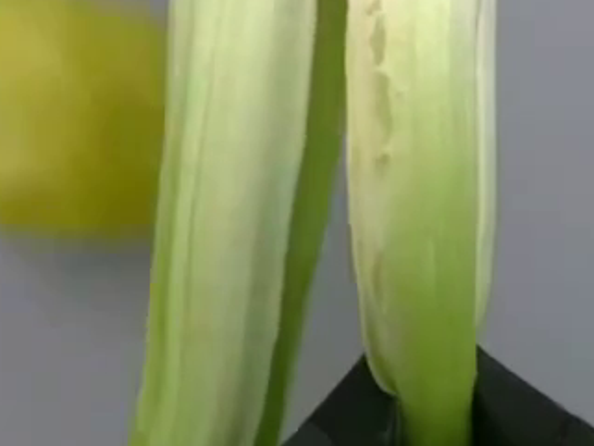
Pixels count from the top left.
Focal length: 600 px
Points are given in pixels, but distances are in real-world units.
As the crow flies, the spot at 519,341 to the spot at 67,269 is 0.151 meters.
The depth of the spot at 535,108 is 0.203 meters.
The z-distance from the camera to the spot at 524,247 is 0.191 meters.
